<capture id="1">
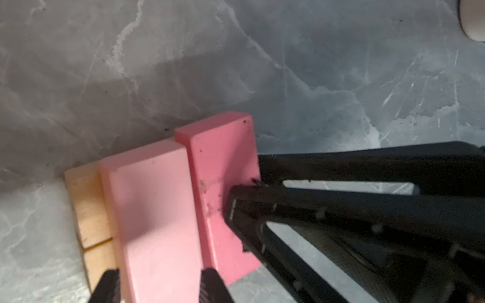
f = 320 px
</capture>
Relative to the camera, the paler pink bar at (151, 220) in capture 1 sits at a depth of 0.11 m.
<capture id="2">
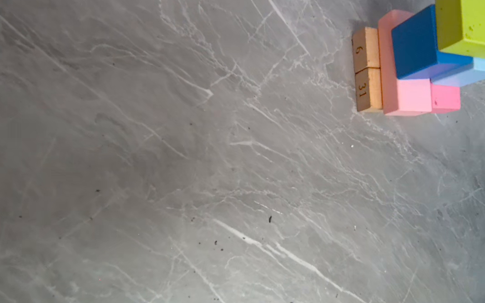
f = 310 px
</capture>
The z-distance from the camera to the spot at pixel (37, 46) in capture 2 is 0.16 m.
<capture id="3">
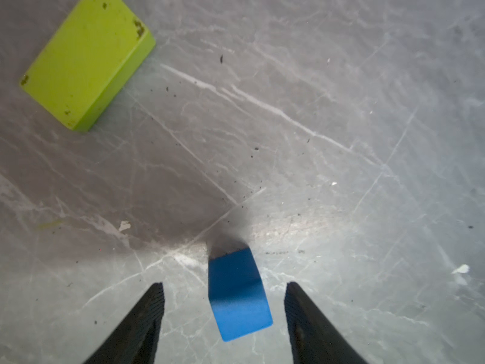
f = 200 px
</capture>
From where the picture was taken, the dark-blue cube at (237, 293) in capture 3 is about 0.11 m away.
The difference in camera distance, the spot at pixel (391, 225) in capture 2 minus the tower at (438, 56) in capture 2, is 0.05 m.
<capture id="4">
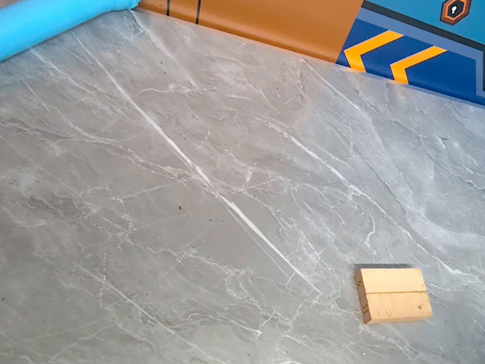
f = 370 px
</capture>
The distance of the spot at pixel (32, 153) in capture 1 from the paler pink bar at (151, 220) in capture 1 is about 0.05 m.
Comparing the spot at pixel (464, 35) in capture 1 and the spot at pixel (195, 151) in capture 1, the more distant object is the spot at pixel (464, 35) in capture 1.
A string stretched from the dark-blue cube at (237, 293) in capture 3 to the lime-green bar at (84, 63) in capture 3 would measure 0.13 m.
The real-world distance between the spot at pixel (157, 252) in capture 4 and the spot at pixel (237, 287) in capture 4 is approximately 0.07 m.
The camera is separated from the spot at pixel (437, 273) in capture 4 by 0.38 m.
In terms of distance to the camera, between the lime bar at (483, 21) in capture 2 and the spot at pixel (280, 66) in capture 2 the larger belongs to the spot at pixel (280, 66) in capture 2.
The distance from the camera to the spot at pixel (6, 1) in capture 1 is 0.09 m.
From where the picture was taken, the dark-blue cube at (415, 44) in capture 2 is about 0.17 m away.
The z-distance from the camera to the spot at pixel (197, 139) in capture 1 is 0.12 m.
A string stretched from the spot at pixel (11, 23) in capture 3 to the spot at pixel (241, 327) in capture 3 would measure 0.19 m.
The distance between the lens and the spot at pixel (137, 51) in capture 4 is 0.46 m.
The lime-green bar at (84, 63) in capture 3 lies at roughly 0.09 m from the camera.
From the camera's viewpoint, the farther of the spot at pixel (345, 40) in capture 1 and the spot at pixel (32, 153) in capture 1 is the spot at pixel (345, 40) in capture 1.
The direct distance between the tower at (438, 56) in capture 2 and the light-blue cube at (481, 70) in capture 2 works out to 0.04 m.
